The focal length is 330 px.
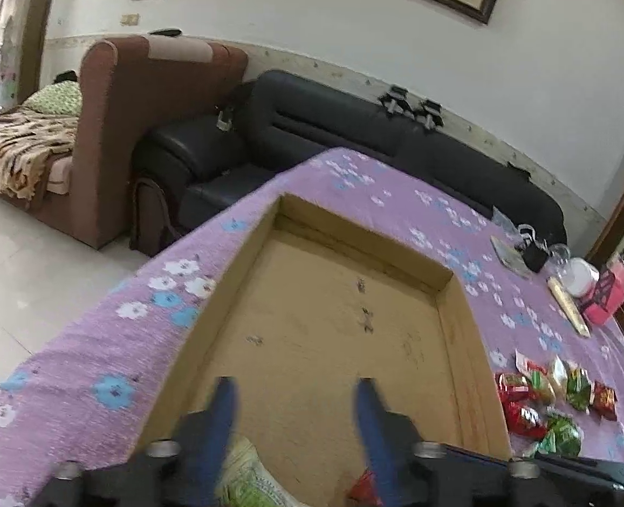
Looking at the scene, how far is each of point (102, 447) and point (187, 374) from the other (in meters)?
0.061

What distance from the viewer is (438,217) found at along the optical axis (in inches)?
23.95

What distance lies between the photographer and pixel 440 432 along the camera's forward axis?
19.7 centimetres

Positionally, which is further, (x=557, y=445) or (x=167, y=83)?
(x=167, y=83)

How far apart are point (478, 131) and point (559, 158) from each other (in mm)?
525

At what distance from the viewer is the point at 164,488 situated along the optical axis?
0.056 meters

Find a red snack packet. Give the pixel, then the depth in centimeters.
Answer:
(362, 491), 13.7 centimeters

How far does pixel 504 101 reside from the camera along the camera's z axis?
1.435 metres

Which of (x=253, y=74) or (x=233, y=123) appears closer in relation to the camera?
(x=233, y=123)

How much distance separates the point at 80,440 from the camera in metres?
0.111

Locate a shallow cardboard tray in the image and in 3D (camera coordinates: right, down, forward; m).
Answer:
(464, 353), at (0.136, 0.084, 0.260)

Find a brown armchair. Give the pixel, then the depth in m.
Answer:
(105, 143), 1.006 m

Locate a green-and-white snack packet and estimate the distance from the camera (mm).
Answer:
[267,501], 112 mm

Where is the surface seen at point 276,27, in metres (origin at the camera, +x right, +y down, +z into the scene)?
(-0.175, -1.303, 1.564)

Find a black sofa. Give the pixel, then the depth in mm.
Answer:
(354, 132), 1496 mm

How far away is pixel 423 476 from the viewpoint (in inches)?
2.55

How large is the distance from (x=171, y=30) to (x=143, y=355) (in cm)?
148.5

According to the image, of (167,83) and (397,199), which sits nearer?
(397,199)

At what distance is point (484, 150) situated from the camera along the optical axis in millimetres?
1584

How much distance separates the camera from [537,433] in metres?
0.217

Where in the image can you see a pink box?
(610, 291)

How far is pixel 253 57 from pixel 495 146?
1.431 m

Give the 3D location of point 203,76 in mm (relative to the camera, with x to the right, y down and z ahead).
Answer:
(-481, -838, 1323)
